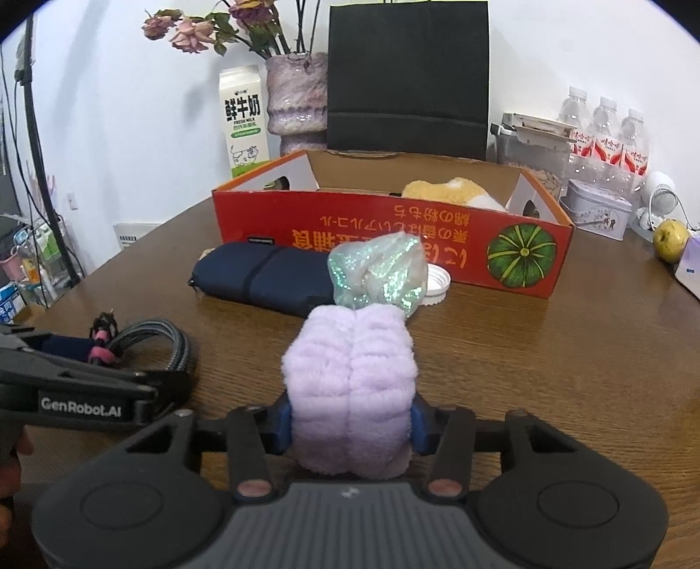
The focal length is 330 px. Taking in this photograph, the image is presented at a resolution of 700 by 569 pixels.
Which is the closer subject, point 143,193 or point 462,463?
point 462,463

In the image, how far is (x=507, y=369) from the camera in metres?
0.19

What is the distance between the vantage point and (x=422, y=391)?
18.1 cm

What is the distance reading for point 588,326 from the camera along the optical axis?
0.716 ft

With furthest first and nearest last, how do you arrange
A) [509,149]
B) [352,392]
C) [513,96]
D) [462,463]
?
[513,96] > [509,149] > [352,392] > [462,463]

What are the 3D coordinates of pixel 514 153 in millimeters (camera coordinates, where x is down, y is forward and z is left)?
(-232, 381, -232)

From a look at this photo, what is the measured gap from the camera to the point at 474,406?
0.17 metres

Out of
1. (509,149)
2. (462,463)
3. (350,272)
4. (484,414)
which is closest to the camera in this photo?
(462,463)

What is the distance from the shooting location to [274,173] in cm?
37.8

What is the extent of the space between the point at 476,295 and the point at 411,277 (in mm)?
84

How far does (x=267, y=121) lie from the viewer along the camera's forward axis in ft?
1.57

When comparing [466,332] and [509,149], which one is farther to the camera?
[509,149]

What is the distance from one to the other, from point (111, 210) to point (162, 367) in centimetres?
115.8

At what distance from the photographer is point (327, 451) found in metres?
0.11

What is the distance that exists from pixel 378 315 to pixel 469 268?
0.14 meters

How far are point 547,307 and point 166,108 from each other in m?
0.94

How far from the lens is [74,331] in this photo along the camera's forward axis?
9.15 inches

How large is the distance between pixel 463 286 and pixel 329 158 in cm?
30.9

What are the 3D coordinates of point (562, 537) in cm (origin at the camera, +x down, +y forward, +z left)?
(3.7, 3.6, -3.5)

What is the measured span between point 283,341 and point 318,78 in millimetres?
450

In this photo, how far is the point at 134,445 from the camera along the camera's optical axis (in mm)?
64

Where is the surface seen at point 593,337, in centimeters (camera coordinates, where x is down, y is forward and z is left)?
(1.7, 20.8, -19.4)

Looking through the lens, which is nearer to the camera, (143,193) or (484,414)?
(484,414)
